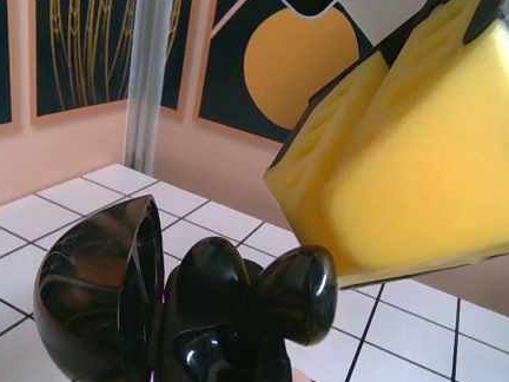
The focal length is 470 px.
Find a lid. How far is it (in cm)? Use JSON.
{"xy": [99, 282], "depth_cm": 6.5}
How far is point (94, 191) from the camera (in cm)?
72.6
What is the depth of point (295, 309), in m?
0.067
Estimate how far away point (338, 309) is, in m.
0.570
